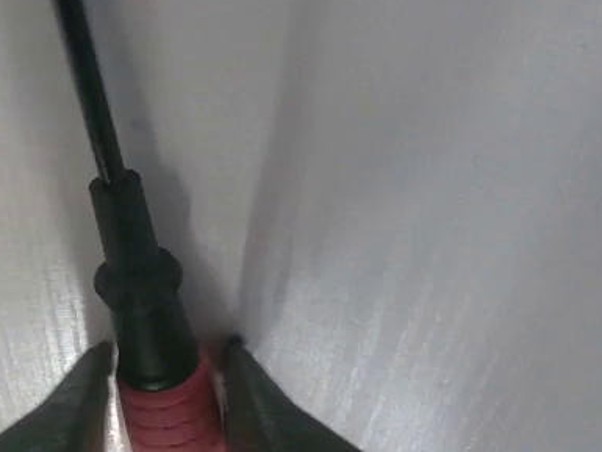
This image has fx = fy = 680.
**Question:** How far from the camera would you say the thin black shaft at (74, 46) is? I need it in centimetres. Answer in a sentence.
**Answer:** The thin black shaft at (74, 46) is at a depth of 9.9 cm.

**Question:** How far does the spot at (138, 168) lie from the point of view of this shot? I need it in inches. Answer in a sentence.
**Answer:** The camera sees the spot at (138, 168) at a depth of 4.6 in.

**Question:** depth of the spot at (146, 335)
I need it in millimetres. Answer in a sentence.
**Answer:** Relative to the camera, the spot at (146, 335) sits at a depth of 123 mm.

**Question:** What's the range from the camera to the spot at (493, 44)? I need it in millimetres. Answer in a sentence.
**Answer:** The spot at (493, 44) is at a depth of 116 mm.

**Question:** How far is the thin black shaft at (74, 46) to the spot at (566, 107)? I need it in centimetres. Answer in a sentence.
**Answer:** The segment joining the thin black shaft at (74, 46) and the spot at (566, 107) has a length of 8.2 cm.

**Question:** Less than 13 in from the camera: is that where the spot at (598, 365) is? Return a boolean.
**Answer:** True

